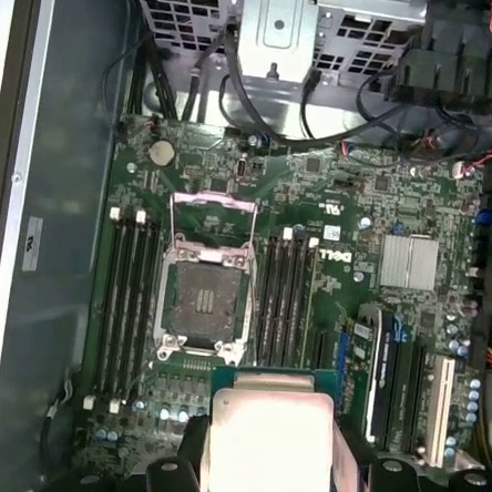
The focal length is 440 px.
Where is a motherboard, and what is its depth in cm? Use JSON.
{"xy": [249, 252], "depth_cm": 35.5}
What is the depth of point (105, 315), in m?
0.349
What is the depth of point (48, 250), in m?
0.266
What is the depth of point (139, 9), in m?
0.326
